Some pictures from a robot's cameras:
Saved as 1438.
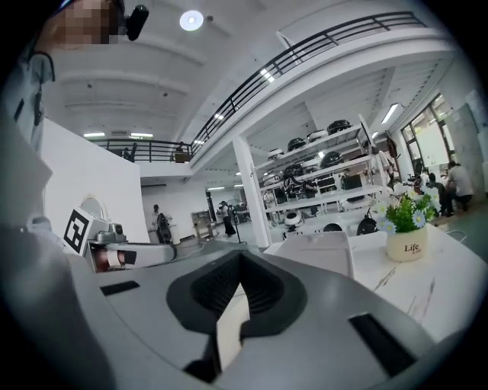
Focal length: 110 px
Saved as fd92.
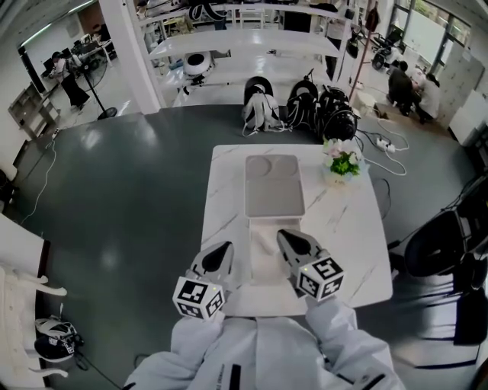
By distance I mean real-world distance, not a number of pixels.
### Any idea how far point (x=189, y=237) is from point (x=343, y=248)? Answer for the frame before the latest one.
around 18ft

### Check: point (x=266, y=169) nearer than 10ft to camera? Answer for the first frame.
yes

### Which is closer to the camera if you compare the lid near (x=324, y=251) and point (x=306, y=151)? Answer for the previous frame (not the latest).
the lid near (x=324, y=251)

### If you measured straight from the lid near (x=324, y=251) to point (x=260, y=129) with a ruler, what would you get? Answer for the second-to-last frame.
around 9ft

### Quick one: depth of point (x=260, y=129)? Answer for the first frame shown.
around 8ft

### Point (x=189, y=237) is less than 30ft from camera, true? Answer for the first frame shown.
yes

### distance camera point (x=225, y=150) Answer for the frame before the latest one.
around 9ft

